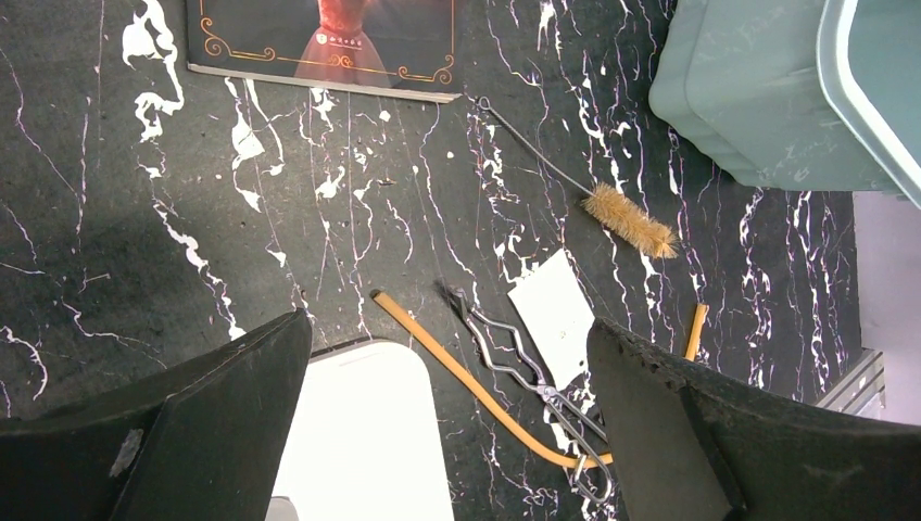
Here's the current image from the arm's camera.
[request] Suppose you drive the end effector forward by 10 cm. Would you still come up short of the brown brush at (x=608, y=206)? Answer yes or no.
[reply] yes
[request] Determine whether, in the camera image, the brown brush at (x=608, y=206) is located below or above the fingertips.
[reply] above
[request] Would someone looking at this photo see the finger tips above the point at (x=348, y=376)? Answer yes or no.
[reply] yes
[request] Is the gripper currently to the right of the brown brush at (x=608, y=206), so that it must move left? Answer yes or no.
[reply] no
